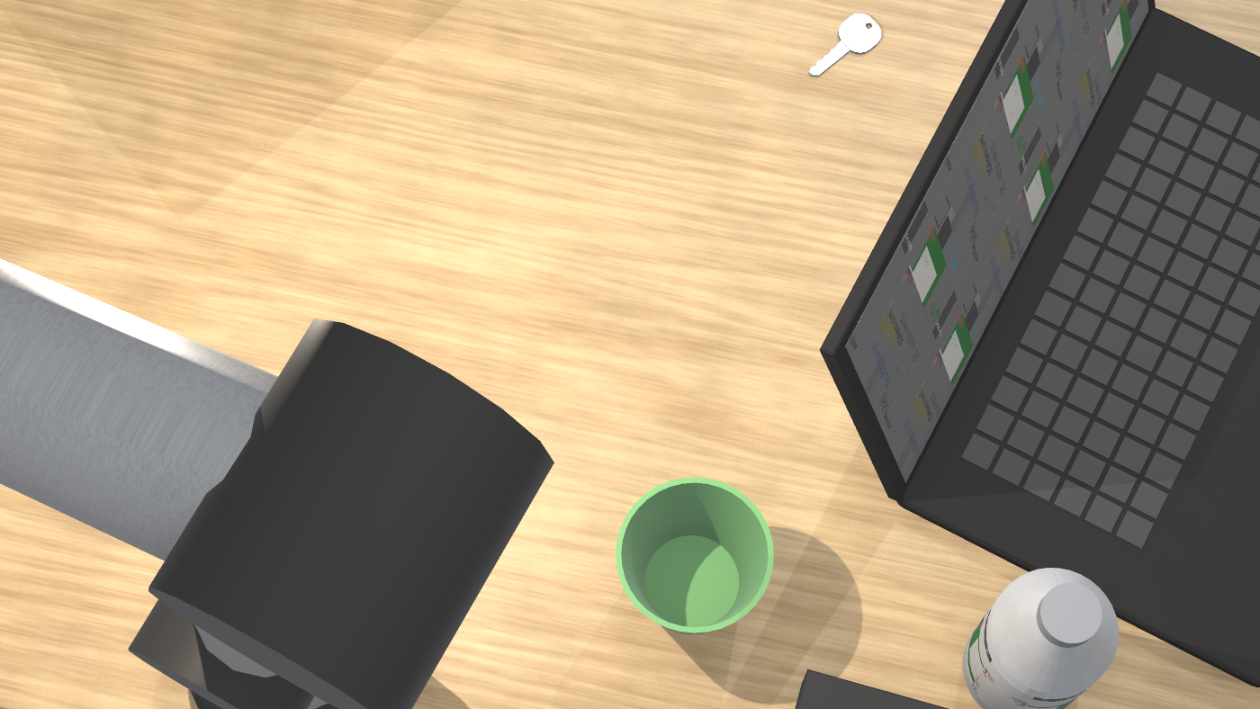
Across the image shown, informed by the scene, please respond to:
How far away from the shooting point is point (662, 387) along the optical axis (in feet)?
4.63

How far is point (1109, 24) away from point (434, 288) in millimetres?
412

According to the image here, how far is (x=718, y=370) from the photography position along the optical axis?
1415 millimetres

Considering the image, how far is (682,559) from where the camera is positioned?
4.529ft

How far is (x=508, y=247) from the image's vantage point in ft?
4.71

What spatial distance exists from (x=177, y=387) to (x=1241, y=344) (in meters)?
0.79

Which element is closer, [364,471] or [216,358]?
[364,471]

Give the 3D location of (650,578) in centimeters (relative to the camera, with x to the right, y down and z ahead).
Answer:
(1.1, 12.5, 137.7)

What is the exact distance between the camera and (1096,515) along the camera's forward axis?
1.38 meters

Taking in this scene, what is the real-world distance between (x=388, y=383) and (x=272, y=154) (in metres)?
0.72

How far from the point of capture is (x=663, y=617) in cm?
137.1

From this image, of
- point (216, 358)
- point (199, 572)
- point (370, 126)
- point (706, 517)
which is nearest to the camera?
point (199, 572)

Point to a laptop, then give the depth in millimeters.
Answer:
(1081, 318), 1409 millimeters

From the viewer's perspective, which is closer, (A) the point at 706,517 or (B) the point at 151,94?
(A) the point at 706,517

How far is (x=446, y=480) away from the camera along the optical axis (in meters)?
0.75

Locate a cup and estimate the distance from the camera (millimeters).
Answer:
(694, 555), 1381 millimeters

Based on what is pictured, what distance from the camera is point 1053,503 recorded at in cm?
138.0

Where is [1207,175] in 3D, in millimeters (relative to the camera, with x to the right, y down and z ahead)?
(334, -104, 1433)

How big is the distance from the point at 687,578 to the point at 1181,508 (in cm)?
27.8
